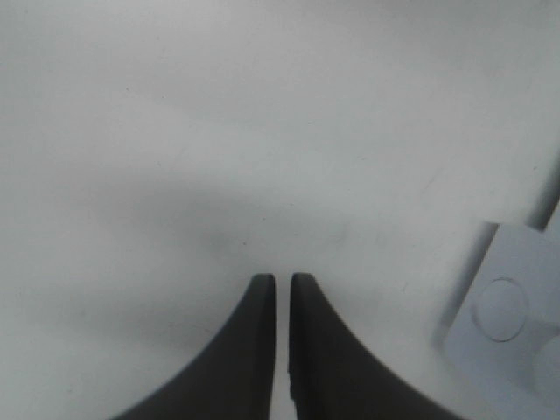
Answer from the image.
Between point (160, 328) and the bare white table at (176, 131), the distance is twelve centimetres.
The real-world distance between point (17, 359) and point (521, 220) is approximately thirty-two centimetres.
From the lens, point (399, 37) is about twenty-five centimetres away.
The bare white table at (176, 131) is at a depth of twenty-three centimetres.
Comparing how far point (441, 327) and point (17, 359) are from the camera, the farther is point (441, 327).
The camera depth at point (548, 275) is twenty-four centimetres.
